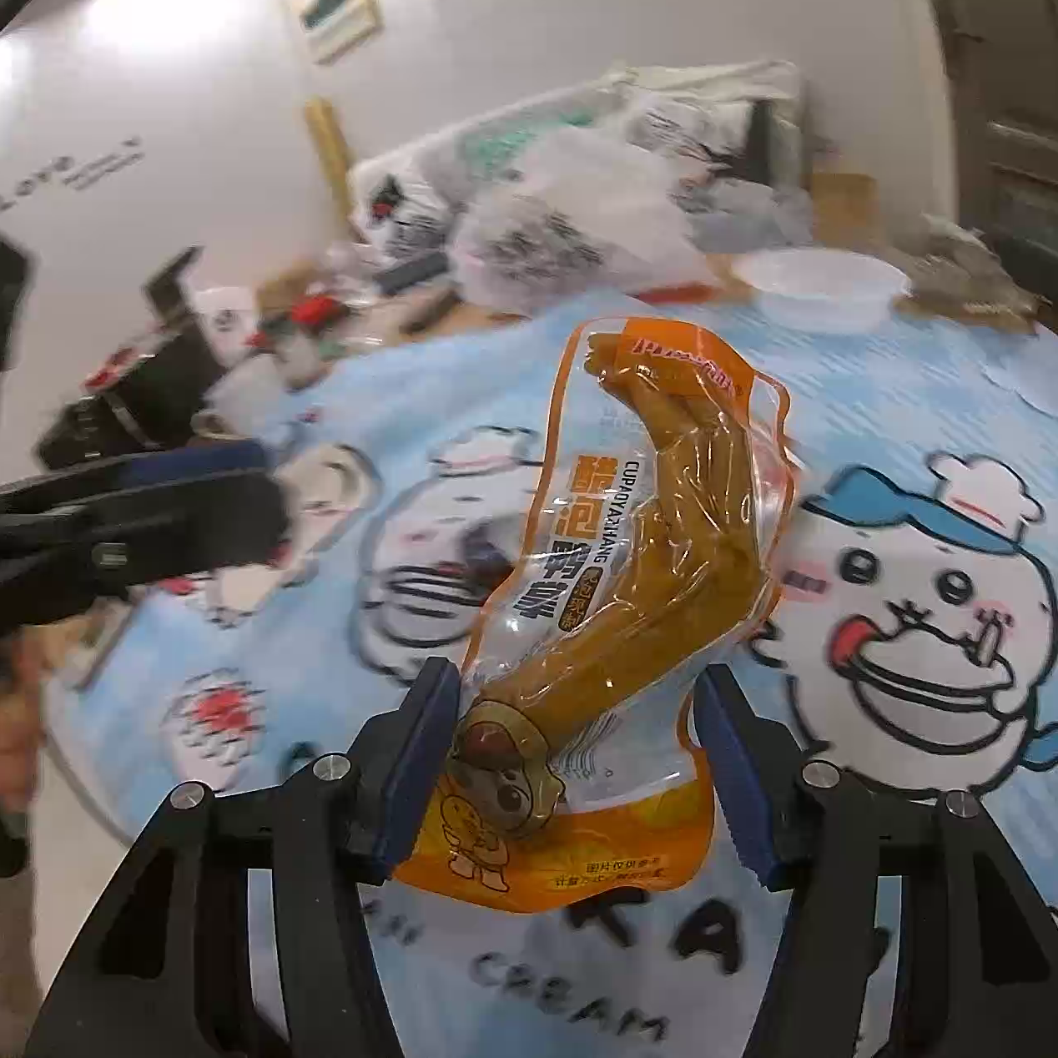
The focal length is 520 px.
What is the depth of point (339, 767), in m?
0.073
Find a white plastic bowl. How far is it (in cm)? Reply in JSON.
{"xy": [811, 302], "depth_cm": 29.5}
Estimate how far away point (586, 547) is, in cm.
12.7
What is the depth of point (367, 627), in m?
0.219
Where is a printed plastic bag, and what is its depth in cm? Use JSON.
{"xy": [574, 784], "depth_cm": 11.0}
